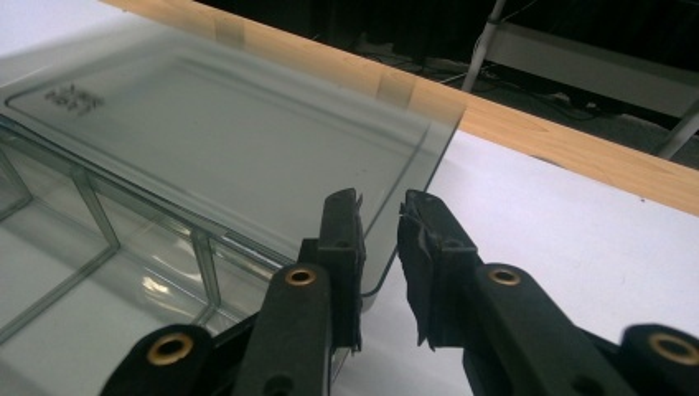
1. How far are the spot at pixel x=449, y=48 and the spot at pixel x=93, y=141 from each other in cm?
195.1 cm
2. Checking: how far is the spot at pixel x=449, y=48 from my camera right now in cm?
185.7 cm
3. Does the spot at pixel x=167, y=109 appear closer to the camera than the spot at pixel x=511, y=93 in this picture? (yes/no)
yes
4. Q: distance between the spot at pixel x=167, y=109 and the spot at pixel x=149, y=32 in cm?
11.2 cm
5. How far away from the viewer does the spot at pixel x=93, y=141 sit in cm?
18.2 cm
